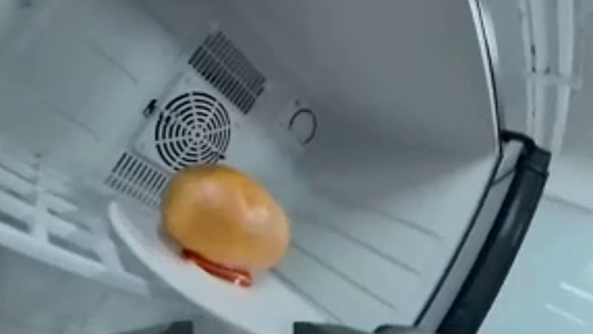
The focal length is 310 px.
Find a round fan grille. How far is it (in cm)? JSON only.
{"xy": [193, 129], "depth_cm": 28.1}
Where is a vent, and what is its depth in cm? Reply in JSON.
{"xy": [220, 59], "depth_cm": 27.6}
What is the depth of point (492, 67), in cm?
19.0
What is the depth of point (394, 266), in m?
0.285
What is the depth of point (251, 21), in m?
0.282
